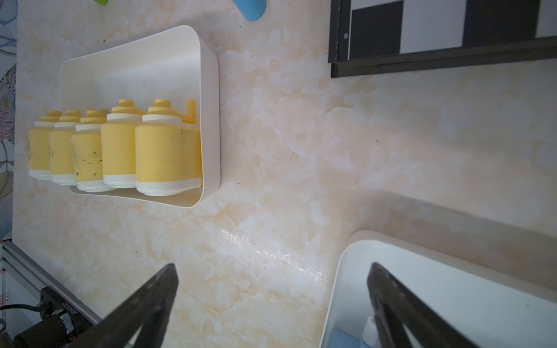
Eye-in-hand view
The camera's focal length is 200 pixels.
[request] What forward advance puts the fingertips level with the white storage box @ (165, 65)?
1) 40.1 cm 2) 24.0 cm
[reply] 2
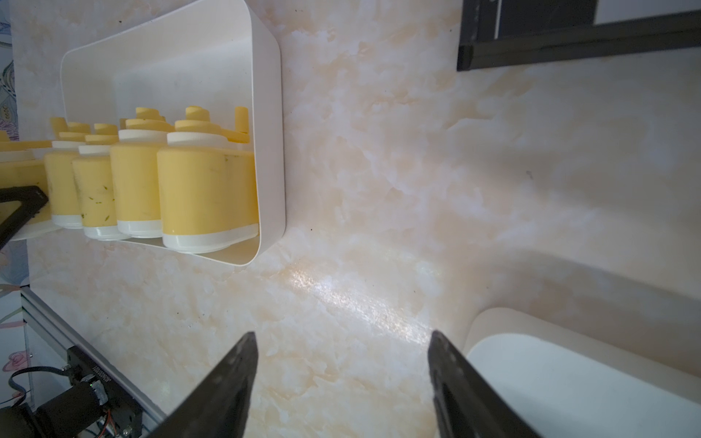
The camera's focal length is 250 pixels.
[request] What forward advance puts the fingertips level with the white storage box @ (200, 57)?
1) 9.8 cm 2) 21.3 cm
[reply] 2
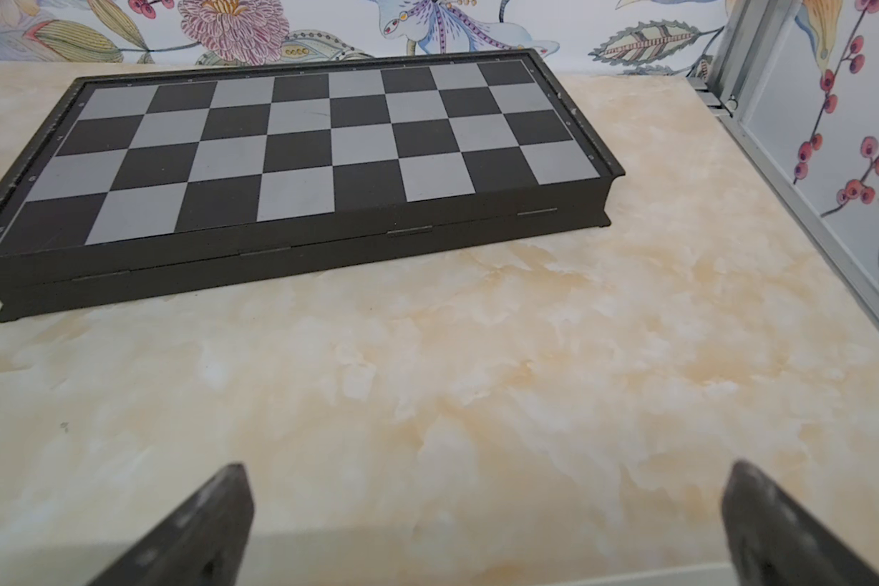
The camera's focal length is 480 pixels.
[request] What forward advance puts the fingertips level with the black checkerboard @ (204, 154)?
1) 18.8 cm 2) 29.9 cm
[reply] 1
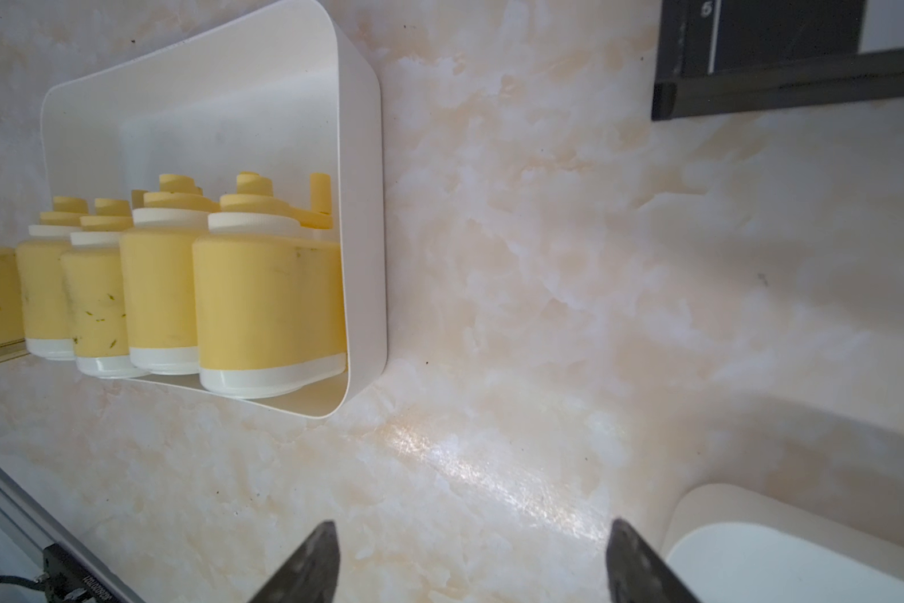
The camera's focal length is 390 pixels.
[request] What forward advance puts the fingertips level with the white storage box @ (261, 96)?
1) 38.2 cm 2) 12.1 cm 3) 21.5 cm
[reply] 3
